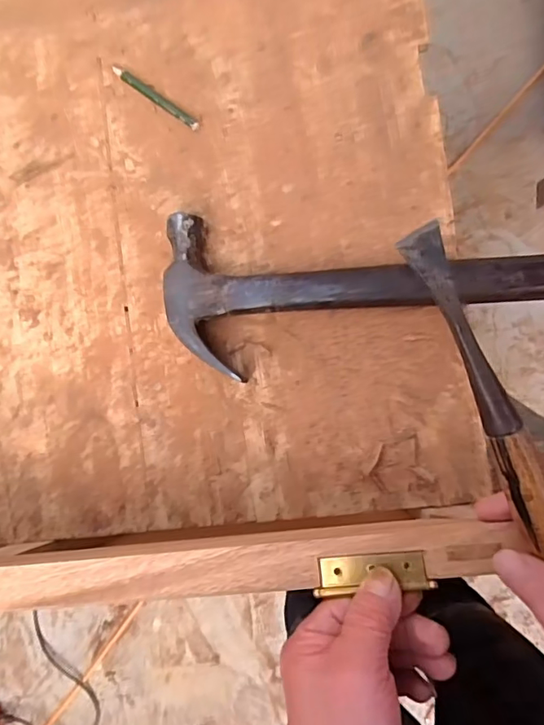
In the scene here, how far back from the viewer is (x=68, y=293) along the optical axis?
0.44 m

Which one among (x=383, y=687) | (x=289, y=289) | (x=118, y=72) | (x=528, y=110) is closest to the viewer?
(x=383, y=687)

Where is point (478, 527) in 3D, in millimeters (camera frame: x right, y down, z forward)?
(120, 96, 301)

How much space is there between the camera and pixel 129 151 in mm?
439

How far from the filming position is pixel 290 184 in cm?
41.9

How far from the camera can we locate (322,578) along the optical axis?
12.18 inches

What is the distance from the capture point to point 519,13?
1.13m

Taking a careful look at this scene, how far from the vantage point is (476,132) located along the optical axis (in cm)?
114.2

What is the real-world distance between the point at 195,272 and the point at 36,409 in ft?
0.60

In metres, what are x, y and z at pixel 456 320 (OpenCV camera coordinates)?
(0.085, -0.019, 0.239)

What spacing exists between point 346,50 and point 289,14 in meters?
0.06

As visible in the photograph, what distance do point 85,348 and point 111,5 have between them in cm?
29.3

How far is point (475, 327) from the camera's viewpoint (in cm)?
113.0

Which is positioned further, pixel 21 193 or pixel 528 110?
pixel 528 110

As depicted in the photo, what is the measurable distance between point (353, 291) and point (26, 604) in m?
0.30

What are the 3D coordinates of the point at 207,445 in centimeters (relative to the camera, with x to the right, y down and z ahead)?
(-5.3, 6.8, 42.4)

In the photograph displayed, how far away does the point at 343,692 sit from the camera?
0.26 metres

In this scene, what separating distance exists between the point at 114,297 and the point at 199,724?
1.11 meters

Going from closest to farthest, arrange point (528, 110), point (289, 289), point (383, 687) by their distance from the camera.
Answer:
point (383, 687), point (289, 289), point (528, 110)

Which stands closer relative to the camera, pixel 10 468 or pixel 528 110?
pixel 10 468

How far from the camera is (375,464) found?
0.40 meters

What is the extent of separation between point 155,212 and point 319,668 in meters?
0.35

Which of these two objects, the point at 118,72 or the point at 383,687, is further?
the point at 118,72
